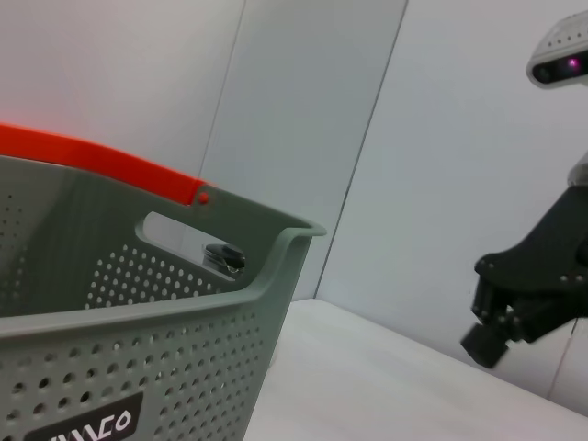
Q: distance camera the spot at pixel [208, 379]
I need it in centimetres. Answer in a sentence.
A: The estimated depth of the spot at pixel [208, 379] from the camera is 29.9 centimetres.
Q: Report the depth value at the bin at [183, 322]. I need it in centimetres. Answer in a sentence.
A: The distance from the camera to the bin at [183, 322] is 25.8 centimetres.
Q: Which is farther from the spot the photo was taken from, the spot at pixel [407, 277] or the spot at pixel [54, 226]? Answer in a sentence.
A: When the spot at pixel [407, 277] and the spot at pixel [54, 226] are compared by camera distance, the farther is the spot at pixel [407, 277].
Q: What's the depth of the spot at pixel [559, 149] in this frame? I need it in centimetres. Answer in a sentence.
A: The distance between the lens and the spot at pixel [559, 149] is 81.2 centimetres.
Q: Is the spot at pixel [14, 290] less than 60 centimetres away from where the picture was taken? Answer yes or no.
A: yes
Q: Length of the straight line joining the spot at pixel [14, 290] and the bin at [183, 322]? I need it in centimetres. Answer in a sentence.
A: A straight line from the spot at pixel [14, 290] to the bin at [183, 322] would be 27.0 centimetres long.
